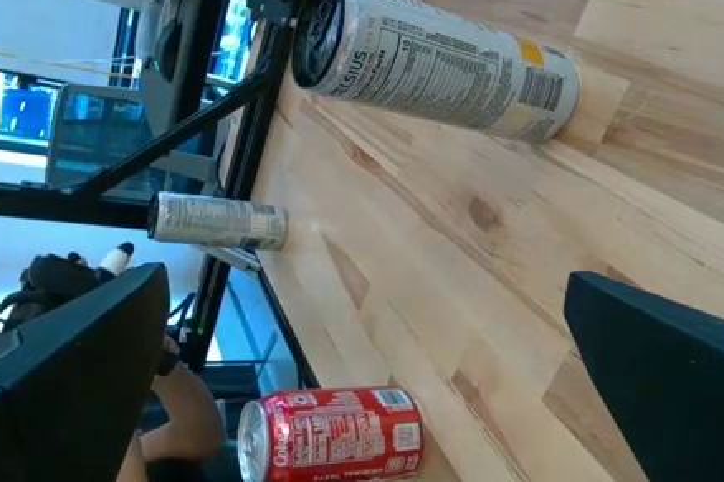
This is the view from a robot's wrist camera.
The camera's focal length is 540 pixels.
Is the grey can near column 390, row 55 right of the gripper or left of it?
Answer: right
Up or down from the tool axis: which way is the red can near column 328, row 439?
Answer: down
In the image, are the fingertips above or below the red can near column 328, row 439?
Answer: above
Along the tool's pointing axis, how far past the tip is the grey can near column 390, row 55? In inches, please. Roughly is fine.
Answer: 6 in
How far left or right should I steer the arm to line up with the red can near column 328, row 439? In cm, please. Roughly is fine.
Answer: left by 1 cm
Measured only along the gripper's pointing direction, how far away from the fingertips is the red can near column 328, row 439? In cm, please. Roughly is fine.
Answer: 17 cm
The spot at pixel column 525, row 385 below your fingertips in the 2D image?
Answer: yes
